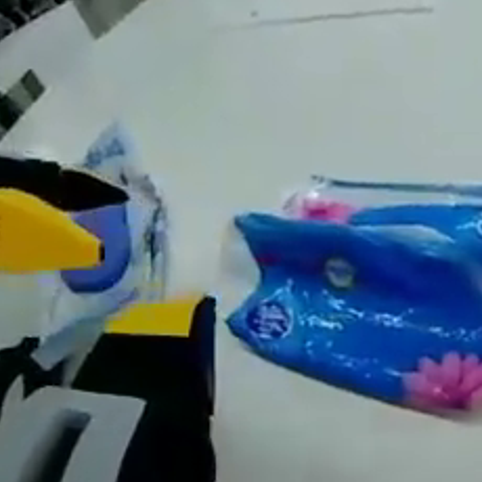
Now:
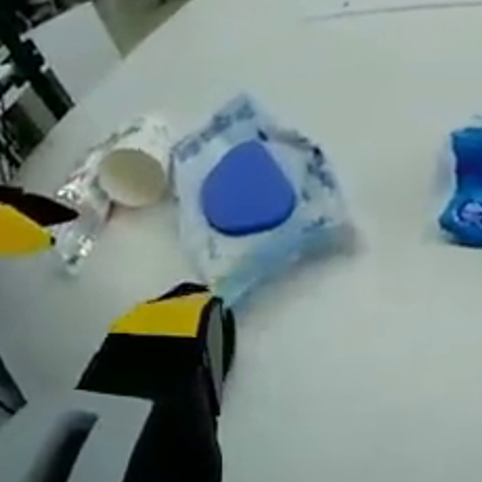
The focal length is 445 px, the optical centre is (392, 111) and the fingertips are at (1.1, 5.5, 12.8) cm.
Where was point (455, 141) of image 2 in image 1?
[243, 230]
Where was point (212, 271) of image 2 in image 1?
[48, 329]
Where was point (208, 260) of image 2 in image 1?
[48, 317]
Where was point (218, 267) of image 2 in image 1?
[53, 326]
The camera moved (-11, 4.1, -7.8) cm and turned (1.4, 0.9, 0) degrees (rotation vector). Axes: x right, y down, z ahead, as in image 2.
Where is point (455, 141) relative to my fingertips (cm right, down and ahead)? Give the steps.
In image 1: (243, 230)
Lens distortion: noticeable, but triangulation still works here
Corrected for the turn = (243, 230) rotated by (-1.4, -0.9, 0) degrees = (234, 242)
Parallax in x = 234 - 455 = -221 px
Pixels from centre = 234 - 392 = -158 px
Depth = (focal length × move right - pixels from centre × move ahead) / parallax = (445 × (-11) - (-158) × (-7.8)) / (-221) = (-4895 - 1232.4) / (-221) = -6127.4 / (-221) = 27.7 cm
Right of the camera = (x - centre x) × depth / focal length = (455 - 392) × 27.7 / 445 = 3.9 cm
Down from the camera = (y - centre y) × depth / focal length = (141 - 111) × 27.7 / 445 = 1.9 cm
Offset = (right, down, depth) - fingertips = (3.9, 1.9, 27.7) - (1.1, 5.5, 12.8) = (2.8, -3.6, 14.9) cm
Would the fingertips close on that exact spot? no
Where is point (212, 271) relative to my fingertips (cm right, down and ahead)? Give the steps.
In image 1: (48, 329)
Lens distortion: too large to triangulate
Depth ≈ 27.4 cm
Right of the camera ≈ -12.4 cm
Down from the camera ≈ 11.0 cm
Offset = (right, down, depth) - fingertips = (-12.4, 11.0, 27.4) - (1.1, 5.5, 12.8) = (-13.5, 5.5, 14.6) cm
Would the fingertips close on that exact spot? no
